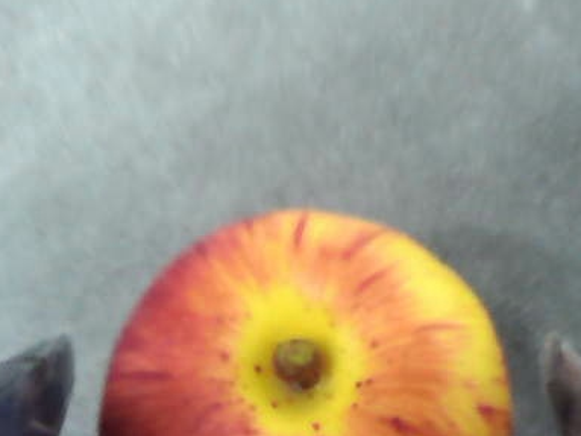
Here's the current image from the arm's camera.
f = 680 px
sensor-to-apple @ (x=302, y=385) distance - 10.4 cm.
